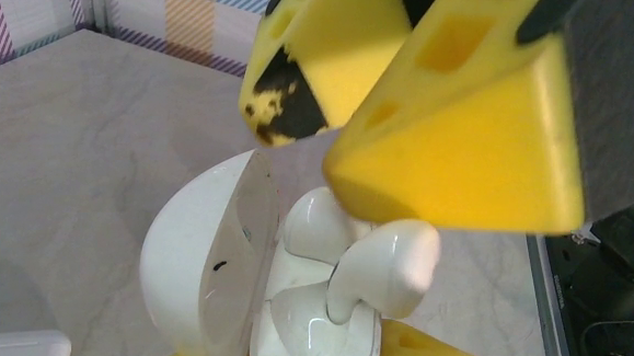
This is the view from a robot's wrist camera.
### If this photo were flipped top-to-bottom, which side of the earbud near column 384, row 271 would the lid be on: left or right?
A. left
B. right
A

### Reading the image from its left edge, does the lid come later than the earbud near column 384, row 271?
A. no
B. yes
A

